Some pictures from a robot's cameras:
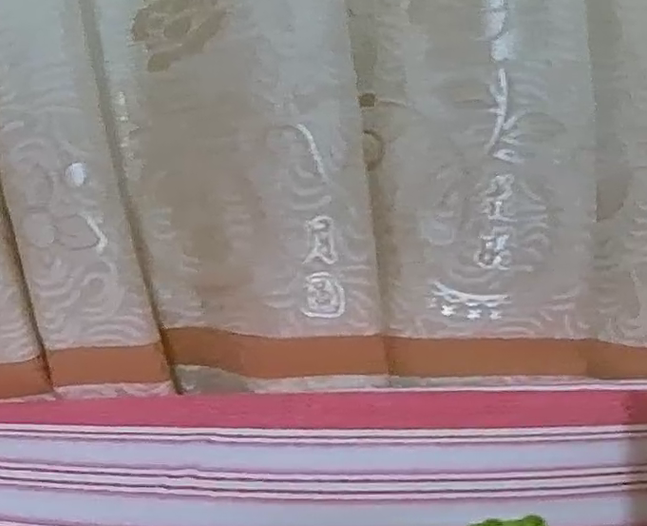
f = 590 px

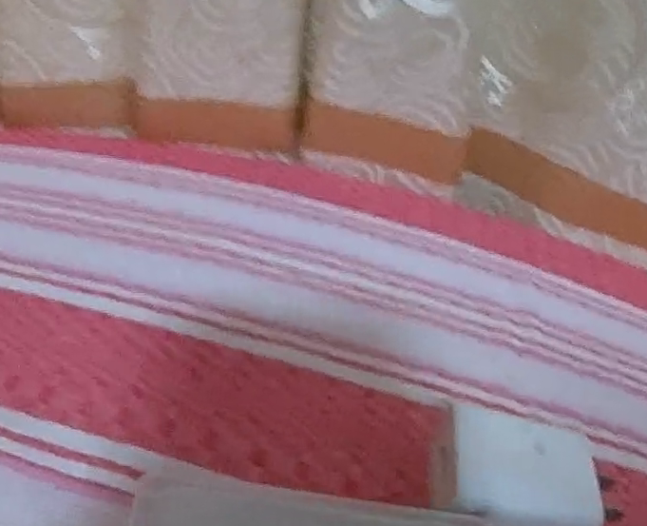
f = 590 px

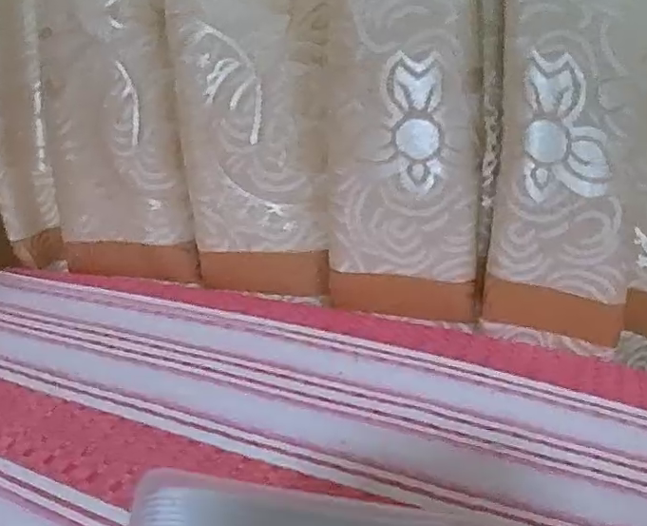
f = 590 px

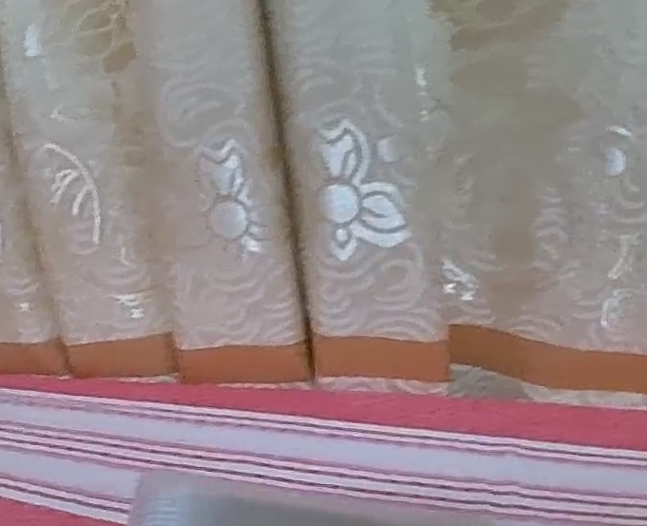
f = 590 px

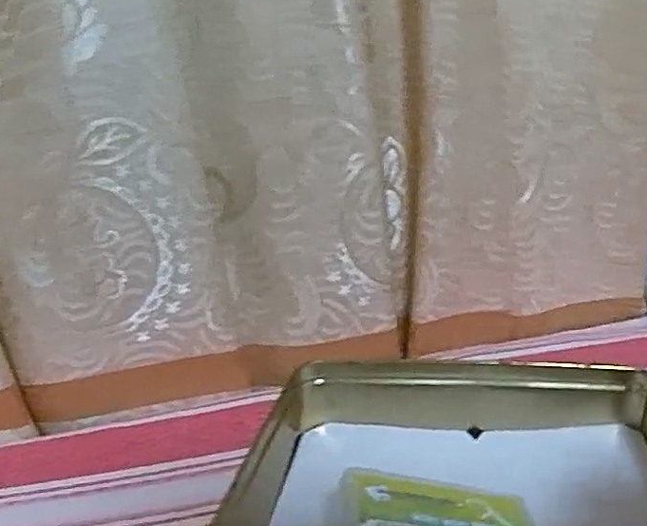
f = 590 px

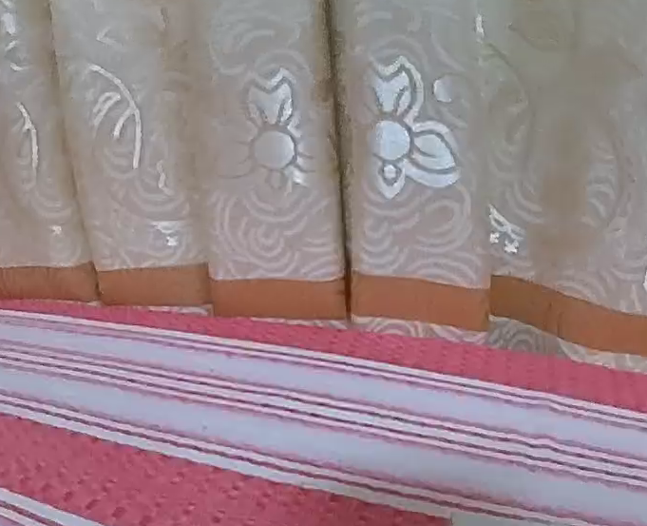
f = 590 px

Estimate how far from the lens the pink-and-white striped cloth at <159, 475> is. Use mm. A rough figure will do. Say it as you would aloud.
Two hundred forty-two millimetres

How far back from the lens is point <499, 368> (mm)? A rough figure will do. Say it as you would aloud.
Three hundred thirty-seven millimetres

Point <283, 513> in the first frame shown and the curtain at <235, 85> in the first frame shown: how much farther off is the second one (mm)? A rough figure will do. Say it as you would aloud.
Eighty-four millimetres

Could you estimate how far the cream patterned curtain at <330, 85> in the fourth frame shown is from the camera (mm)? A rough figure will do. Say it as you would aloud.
Three hundred nine millimetres

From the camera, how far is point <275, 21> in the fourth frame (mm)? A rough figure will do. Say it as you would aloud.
Three hundred ten millimetres

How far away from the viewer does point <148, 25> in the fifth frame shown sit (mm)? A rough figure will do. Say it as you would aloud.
Three hundred nine millimetres

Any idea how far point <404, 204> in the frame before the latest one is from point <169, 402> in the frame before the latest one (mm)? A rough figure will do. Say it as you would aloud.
Two hundred nine millimetres

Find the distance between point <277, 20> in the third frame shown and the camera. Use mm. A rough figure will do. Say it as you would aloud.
Three hundred twenty-four millimetres

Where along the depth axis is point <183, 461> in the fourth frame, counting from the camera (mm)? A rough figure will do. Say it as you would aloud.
Three hundred five millimetres

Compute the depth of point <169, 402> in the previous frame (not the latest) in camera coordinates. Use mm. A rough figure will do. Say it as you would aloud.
Three hundred seventy-nine millimetres

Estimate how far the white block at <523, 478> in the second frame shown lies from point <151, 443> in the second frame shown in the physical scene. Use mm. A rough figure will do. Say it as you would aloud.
One hundred five millimetres

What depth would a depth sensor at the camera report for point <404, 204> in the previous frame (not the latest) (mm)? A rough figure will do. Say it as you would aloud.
Three hundred ninety-one millimetres

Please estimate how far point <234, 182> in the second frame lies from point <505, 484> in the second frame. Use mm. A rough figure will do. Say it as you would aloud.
Two hundred nine millimetres

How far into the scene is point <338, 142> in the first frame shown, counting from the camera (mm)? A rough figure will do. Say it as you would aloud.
Three hundred fifty millimetres

